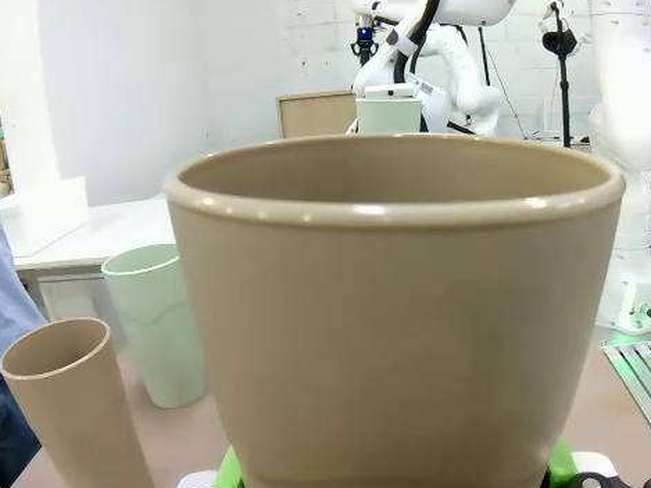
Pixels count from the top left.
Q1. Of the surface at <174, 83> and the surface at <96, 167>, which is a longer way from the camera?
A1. surface at <174, 83>

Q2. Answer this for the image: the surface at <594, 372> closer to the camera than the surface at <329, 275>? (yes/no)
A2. no

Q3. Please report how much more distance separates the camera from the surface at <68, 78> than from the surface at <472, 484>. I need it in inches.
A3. 71.2

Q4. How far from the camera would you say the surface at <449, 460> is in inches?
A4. 2.7

